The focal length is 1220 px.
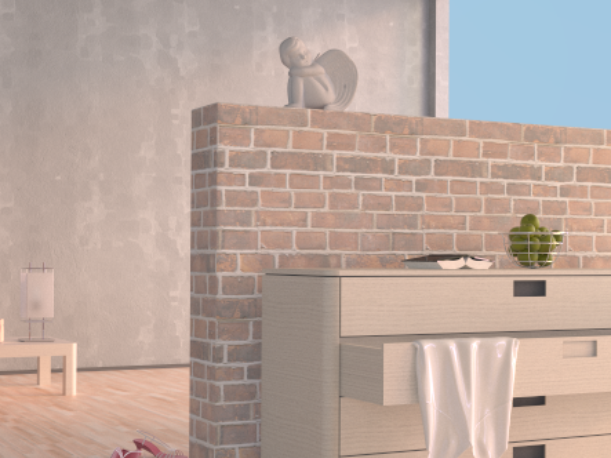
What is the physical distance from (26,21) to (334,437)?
4453 millimetres

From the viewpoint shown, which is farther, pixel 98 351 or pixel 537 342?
pixel 98 351

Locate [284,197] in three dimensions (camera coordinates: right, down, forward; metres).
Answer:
(-0.06, -0.09, 3.39)

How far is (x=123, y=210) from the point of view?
22.9 feet

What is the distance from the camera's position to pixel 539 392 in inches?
116

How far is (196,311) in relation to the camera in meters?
3.42

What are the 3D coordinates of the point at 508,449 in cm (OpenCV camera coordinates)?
(53, 57, 315)

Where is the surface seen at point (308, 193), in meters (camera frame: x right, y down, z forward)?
(0.01, -0.10, 3.42)

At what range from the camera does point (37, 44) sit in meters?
6.79

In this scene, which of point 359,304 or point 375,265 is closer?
point 359,304

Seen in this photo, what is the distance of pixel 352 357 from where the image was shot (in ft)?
9.47

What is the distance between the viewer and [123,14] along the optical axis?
22.9 feet

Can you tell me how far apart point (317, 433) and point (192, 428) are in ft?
1.94

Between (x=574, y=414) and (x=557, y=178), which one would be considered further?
(x=557, y=178)

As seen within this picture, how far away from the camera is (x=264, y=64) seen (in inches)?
290

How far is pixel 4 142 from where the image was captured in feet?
22.0

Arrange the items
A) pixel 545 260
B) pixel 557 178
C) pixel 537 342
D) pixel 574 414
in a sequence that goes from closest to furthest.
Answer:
pixel 537 342 < pixel 574 414 < pixel 545 260 < pixel 557 178

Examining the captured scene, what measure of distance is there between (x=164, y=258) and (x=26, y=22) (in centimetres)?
150

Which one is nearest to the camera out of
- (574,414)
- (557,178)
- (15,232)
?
(574,414)

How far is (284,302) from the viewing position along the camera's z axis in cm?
315

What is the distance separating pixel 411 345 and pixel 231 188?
0.79 metres

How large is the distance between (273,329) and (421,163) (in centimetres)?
72

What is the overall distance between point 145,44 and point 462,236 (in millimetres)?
3836
